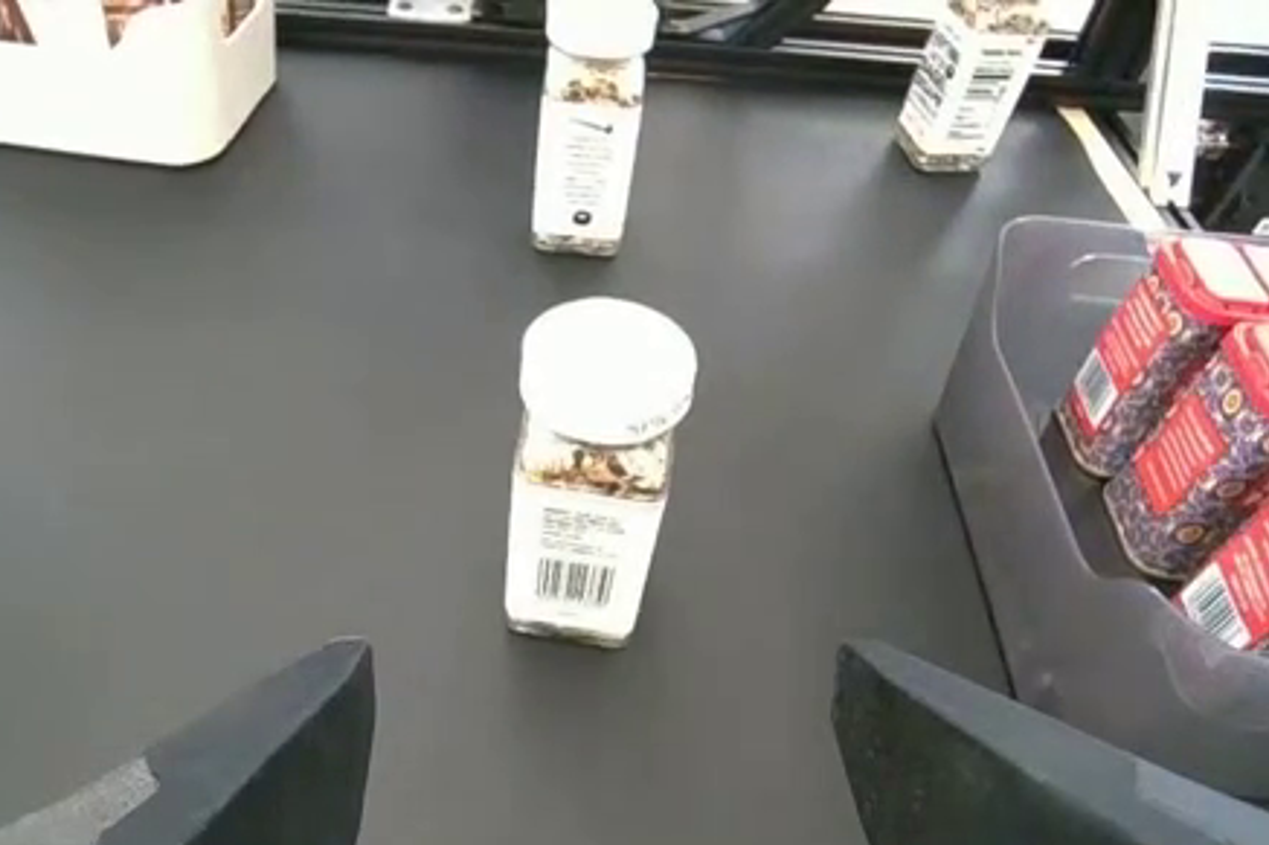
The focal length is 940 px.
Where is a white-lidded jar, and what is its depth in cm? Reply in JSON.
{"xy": [608, 352], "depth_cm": 24.5}
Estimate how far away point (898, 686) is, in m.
0.09
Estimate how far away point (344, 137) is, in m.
0.51
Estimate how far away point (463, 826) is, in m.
0.27
